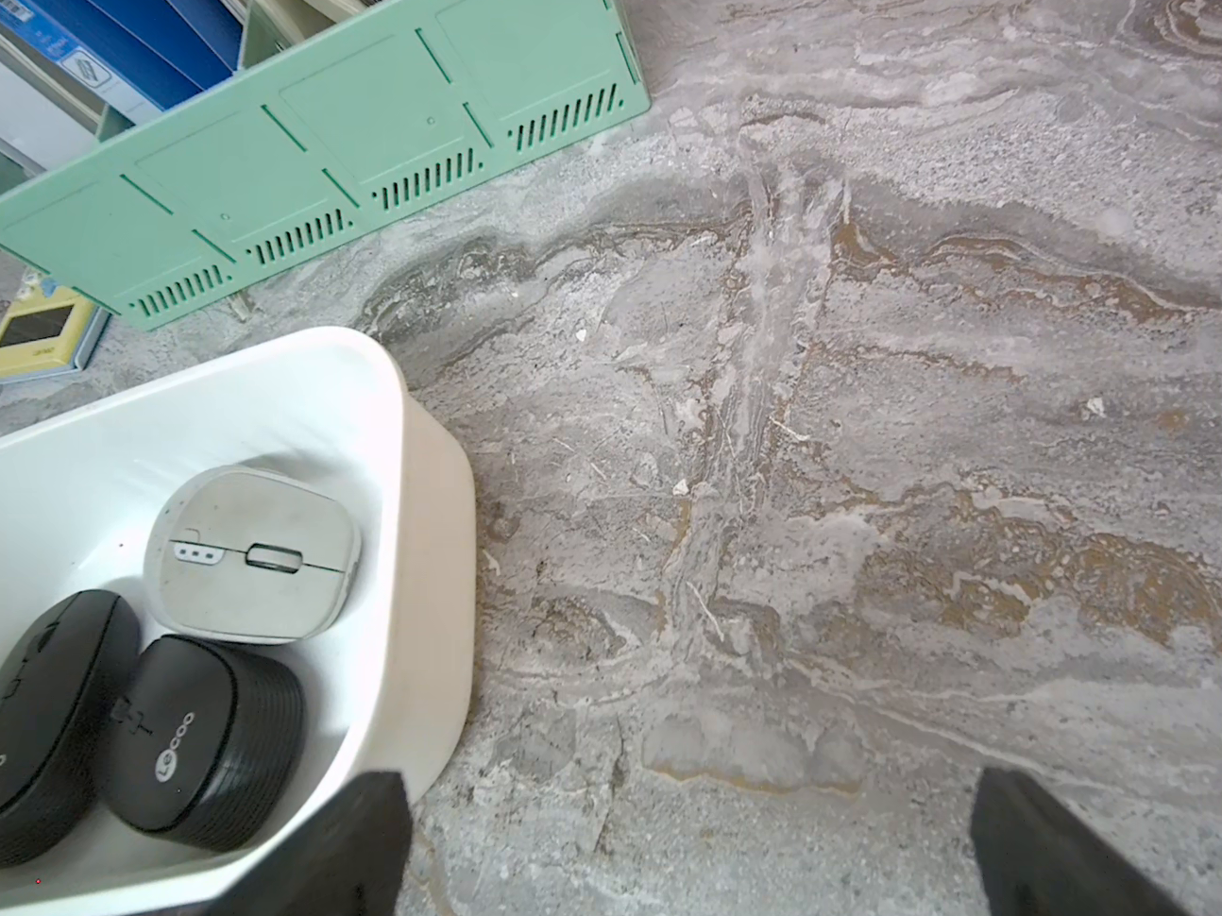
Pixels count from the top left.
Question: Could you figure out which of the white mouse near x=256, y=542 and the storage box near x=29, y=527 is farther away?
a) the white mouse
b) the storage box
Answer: b

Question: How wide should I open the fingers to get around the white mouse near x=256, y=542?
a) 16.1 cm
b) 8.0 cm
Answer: b

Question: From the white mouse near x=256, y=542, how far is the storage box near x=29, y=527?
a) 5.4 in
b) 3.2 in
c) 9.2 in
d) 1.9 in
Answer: a

